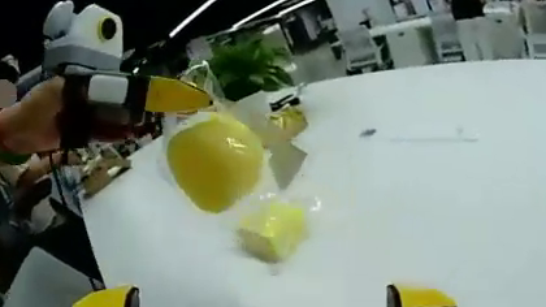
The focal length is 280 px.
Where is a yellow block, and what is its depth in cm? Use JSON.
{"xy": [215, 160], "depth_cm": 20.9}
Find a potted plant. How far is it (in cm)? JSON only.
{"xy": [248, 64], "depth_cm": 82.9}
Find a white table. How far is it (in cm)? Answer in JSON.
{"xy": [468, 200], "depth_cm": 28.7}
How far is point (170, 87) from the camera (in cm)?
19.3
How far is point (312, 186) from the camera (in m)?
0.495
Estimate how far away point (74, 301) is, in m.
0.355
